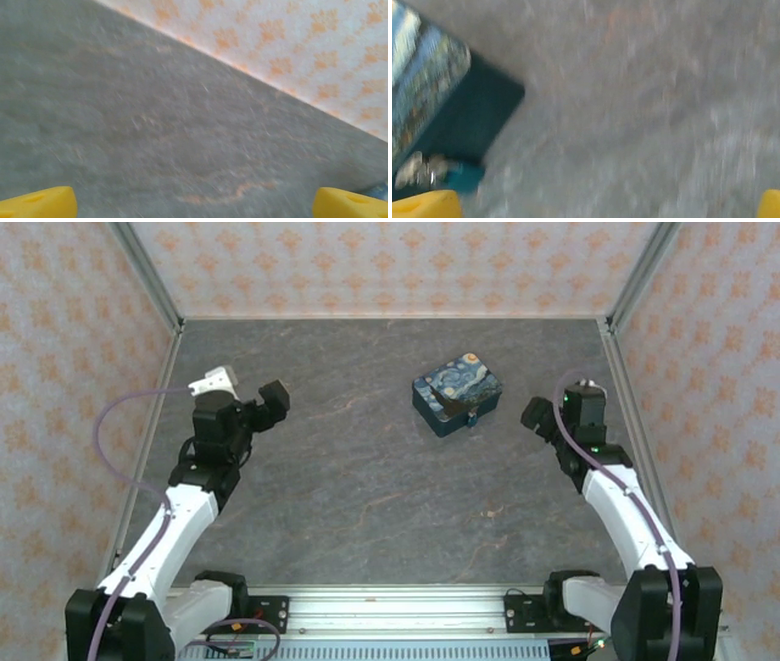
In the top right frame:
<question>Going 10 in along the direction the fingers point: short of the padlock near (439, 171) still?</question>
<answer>No</answer>
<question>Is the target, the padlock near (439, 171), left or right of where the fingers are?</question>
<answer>My answer: left.</answer>
